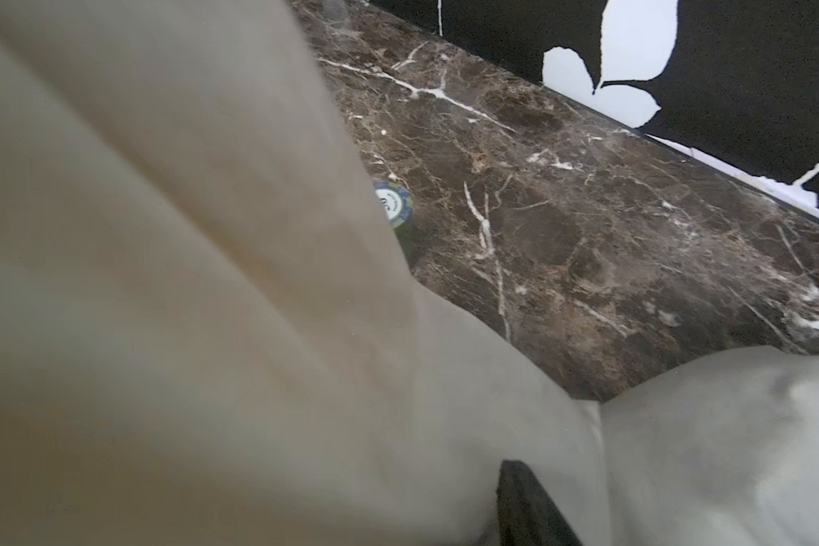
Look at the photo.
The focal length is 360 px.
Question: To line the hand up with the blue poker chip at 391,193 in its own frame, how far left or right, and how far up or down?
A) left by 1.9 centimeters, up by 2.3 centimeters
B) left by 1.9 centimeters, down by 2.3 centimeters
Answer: A

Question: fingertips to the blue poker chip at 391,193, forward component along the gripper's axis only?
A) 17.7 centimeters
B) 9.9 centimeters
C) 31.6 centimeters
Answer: A

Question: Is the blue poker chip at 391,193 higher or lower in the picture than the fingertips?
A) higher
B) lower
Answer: A

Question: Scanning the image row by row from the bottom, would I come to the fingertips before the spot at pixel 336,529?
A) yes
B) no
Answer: B

